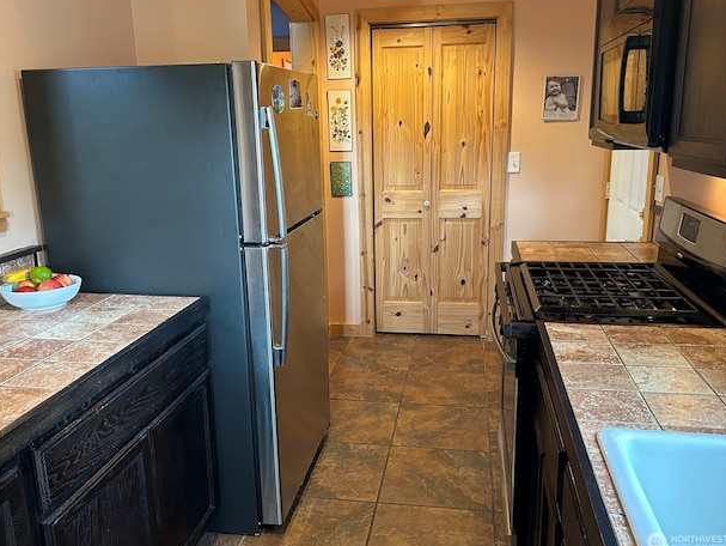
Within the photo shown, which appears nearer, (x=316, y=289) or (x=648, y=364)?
(x=648, y=364)

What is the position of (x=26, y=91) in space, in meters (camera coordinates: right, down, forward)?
(-1.09, -0.59, 2.01)

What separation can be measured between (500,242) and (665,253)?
1.90m

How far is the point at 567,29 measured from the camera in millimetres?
3724

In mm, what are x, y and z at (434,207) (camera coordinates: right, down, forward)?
(476, -433, 4135)

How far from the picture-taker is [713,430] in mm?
1123

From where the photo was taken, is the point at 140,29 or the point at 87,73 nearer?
the point at 87,73

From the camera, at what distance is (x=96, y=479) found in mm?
1513

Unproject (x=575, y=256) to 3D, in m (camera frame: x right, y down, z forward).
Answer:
(0.86, -0.07, 2.52)

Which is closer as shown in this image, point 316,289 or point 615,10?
point 615,10

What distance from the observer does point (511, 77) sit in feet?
12.6

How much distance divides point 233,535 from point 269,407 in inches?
21.3

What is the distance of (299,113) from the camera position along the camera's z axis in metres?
2.34

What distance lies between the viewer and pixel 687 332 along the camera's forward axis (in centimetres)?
162

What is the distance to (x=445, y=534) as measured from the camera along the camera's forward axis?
2.29 m

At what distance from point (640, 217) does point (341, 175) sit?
189 cm

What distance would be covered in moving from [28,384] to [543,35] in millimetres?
3432

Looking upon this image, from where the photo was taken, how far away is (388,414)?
10.5 ft

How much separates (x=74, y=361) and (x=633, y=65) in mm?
1649

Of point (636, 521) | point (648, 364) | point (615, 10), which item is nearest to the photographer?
point (636, 521)

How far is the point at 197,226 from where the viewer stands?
6.71 feet

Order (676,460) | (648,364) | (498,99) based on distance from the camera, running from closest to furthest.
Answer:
(676,460) → (648,364) → (498,99)

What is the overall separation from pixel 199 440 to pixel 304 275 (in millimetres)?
733
